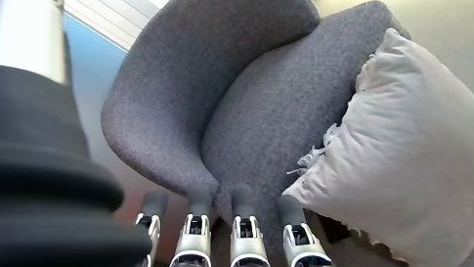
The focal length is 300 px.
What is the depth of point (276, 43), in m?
1.008
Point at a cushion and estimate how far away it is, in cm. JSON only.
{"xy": [420, 168], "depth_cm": 57.5}
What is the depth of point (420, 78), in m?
0.587
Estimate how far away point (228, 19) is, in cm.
104.6
